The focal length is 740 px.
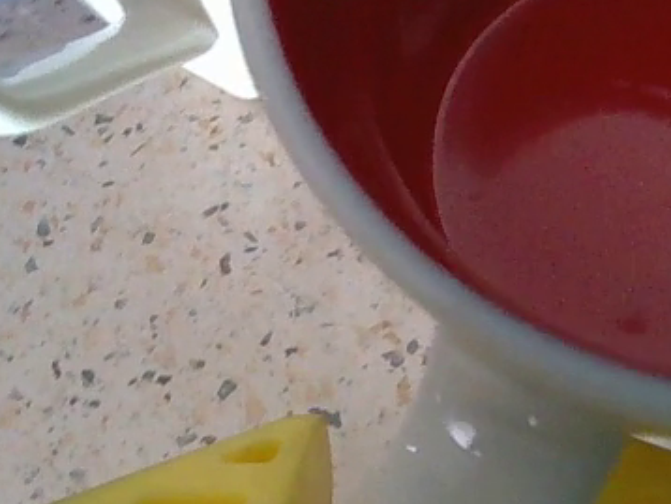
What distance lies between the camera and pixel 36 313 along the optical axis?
0.465ft

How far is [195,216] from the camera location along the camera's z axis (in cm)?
14.3

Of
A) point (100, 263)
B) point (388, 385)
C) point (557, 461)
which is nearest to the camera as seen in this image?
point (557, 461)

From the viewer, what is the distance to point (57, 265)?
0.476 ft

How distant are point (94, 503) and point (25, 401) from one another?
0.225 ft

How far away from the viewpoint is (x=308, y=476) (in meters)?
0.082

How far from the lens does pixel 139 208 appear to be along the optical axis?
146 millimetres

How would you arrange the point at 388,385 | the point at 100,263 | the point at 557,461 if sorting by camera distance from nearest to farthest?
the point at 557,461 → the point at 388,385 → the point at 100,263

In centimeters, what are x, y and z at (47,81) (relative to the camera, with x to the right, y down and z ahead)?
(-3.1, -1.9, 8.3)

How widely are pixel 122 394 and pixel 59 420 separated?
0.011 meters

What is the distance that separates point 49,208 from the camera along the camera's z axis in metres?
0.151

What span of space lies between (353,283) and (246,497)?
6.1 cm

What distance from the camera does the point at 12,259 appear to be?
148 millimetres

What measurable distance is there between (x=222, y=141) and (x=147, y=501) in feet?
0.285

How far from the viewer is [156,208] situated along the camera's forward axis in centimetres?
14.6

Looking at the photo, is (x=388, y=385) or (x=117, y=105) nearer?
(x=388, y=385)

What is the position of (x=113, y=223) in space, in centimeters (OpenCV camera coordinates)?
(-4.2, -0.6, 14.6)

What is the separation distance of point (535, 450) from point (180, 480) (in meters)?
0.036

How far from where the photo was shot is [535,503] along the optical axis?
0.063 m

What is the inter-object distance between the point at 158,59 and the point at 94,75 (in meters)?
0.015

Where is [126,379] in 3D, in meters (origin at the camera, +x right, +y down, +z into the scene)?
(-0.035, 0.022, 0.133)

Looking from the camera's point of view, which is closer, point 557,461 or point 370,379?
point 557,461
